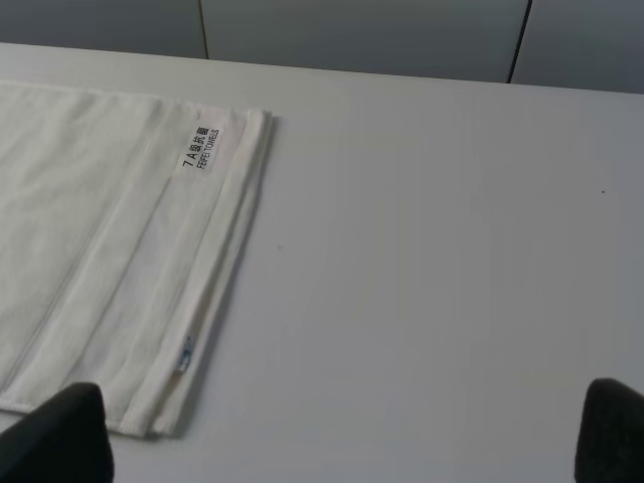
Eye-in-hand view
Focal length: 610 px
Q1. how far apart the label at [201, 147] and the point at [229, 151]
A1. ~2.6 centimeters

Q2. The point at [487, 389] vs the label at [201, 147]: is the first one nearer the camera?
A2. Yes.

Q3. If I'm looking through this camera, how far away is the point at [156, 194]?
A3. 51.3 centimeters from the camera.

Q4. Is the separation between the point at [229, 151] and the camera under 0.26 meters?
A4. No.

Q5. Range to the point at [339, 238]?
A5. 48.9 centimeters or so.

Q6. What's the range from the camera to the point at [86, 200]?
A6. 50.6 centimeters.

